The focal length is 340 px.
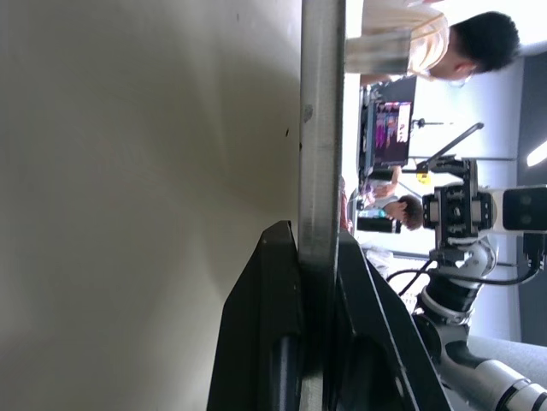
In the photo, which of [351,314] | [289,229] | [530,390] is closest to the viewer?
[351,314]

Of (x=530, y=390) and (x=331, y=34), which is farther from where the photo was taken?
(x=530, y=390)

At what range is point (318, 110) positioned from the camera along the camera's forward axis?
0.202ft

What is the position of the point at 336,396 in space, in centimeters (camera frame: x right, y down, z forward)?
(1.2, 3.6, 6.4)

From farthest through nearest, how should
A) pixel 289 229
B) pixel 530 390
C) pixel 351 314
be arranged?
pixel 530 390 > pixel 289 229 > pixel 351 314

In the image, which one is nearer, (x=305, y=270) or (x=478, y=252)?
(x=305, y=270)

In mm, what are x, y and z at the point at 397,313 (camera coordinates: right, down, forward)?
(24, 20, 64)

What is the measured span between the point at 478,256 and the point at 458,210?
77 mm

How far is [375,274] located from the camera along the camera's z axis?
73 mm

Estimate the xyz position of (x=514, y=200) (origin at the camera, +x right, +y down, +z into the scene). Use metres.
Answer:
(0.223, -0.006, 0.307)

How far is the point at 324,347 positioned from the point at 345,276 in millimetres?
14

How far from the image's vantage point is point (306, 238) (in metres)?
0.066

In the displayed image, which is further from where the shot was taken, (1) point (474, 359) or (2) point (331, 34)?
(1) point (474, 359)

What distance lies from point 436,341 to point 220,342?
1.422 feet

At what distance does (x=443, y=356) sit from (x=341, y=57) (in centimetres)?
45.4

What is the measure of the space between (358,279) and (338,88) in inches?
1.44

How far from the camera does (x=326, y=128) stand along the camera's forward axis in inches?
2.42

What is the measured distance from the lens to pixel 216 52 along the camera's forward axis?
109 mm

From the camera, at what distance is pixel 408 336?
2.41 inches

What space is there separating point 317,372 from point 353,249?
2.6cm

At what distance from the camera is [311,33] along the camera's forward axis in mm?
60

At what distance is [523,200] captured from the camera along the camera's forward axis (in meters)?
0.304

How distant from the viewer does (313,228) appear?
65 mm
